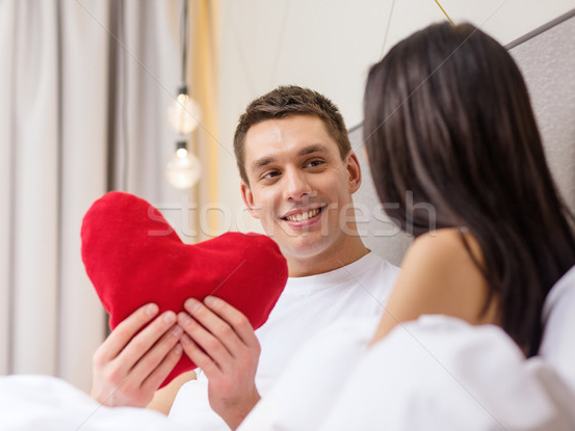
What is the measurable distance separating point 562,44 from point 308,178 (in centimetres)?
38

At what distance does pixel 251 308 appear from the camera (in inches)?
21.3

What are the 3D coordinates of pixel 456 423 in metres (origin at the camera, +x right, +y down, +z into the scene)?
(0.10, 0.12, 0.29)

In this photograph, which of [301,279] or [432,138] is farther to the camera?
[301,279]

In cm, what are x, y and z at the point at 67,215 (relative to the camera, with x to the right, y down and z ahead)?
(-66, 0, 148)

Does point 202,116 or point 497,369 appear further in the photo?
point 202,116

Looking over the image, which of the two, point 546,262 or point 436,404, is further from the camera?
point 546,262

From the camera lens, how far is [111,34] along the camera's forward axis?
1.59 m

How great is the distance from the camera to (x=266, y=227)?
2.77ft

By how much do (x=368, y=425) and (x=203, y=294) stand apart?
0.26 m

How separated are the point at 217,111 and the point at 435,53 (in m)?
1.09

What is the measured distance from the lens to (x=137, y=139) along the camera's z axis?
1.61 meters

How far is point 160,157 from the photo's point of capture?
64.4 inches

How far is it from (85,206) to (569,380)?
55.8 inches

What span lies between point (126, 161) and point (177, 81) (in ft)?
1.03

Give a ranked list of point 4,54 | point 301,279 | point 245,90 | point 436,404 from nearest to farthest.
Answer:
point 436,404 < point 301,279 < point 245,90 < point 4,54

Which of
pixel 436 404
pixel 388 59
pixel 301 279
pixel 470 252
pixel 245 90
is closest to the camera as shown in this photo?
pixel 436 404

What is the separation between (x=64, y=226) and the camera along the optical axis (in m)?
1.48

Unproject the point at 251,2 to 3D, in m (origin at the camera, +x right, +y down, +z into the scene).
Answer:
(-0.09, -0.53, 1.23)

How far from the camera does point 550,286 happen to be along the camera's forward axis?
0.40 m

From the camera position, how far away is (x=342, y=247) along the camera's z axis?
834 millimetres

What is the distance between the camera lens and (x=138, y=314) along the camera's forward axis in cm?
49

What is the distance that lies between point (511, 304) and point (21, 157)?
1468 millimetres
